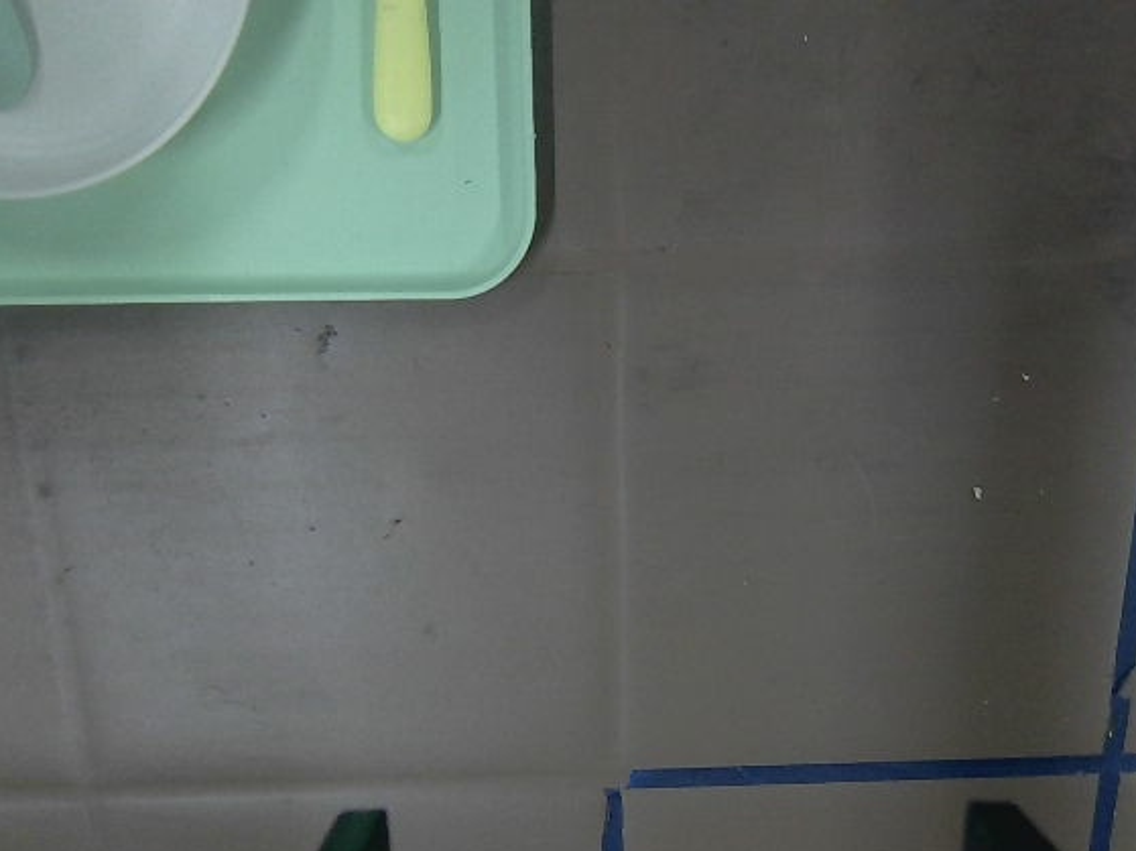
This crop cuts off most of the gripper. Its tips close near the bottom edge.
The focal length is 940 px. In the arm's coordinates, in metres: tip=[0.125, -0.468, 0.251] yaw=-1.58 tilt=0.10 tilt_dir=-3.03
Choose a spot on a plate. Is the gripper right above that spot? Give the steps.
Plate: at (131, 70)
Going straight down, the gripper lands at: (623, 510)
Offset right in the picture: about -0.186 m
Offset up in the picture: about 0.179 m
Picture right, in the arm's axes = (cos(yaw), sin(yaw)) = (cos(-1.58), sin(-1.58)) = (-0.009, -1.000)
Picture up, in the arm's axes = (-sin(yaw), cos(yaw)) = (1.000, -0.009)
Move = offset right * picture right + offset up * picture up = -0.186 * (-0.009, -1.000) + 0.179 * (1.000, -0.009) = (0.181, 0.184) m
New position = tip + move = (0.125, -0.468) + (0.181, 0.184) = (0.306, -0.284) m
Length of the move = sqrt(0.181^2 + 0.184^2) = 0.258 m
Lined up (within 0.02 m)? 0.258 >= 0.02, so no
